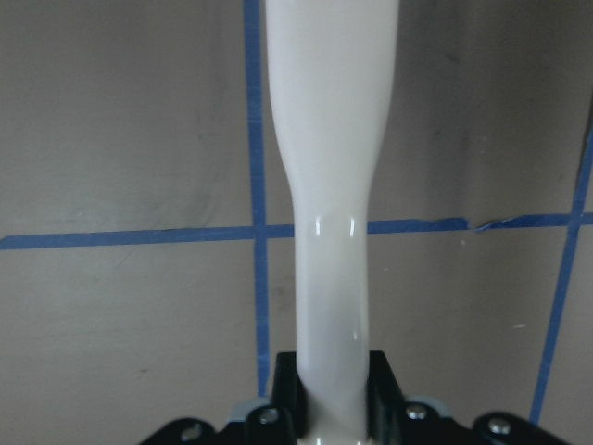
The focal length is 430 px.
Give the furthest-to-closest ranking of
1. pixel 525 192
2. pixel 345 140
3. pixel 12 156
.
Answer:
pixel 525 192, pixel 12 156, pixel 345 140

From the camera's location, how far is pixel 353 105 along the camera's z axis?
13.4 centimetres

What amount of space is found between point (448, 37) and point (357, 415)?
0.24 m

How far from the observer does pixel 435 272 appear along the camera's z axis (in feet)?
1.08

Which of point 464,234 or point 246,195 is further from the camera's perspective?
point 464,234

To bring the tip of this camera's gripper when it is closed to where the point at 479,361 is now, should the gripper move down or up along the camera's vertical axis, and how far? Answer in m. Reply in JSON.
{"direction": "down", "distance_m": 0.058}

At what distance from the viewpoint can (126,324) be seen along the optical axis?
1.051 feet

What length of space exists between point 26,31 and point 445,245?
0.31 metres

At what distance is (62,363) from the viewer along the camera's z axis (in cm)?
32.6

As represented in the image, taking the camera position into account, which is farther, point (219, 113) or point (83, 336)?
point (83, 336)

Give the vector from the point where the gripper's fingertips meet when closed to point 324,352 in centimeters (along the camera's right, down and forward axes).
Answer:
(-0.4, -1.8, -2.3)

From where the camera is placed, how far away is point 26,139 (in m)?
0.27

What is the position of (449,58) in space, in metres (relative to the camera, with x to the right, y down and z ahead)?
(0.097, -0.105, 0.280)

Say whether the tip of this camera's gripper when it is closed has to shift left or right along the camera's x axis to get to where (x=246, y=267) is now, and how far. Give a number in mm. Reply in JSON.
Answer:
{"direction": "left", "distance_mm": 51}

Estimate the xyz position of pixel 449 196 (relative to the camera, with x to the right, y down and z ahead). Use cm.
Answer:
(10.7, -1.7, 31.0)

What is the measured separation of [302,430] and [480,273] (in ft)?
0.79

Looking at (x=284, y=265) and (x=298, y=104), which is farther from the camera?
(x=284, y=265)

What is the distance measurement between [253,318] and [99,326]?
4.50 inches

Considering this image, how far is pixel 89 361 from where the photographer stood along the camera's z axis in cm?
32.7

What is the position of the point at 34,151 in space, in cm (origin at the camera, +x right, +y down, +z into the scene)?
(-17.3, -4.4, 27.6)

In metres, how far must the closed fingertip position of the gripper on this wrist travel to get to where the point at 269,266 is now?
0.16

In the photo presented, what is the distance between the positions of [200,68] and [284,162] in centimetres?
15.8

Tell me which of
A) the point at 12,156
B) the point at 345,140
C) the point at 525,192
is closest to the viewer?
the point at 345,140

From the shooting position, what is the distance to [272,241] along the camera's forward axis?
0.31 m

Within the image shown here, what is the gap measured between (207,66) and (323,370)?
20.7 cm

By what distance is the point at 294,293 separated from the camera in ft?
1.06

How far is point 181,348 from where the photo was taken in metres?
0.33
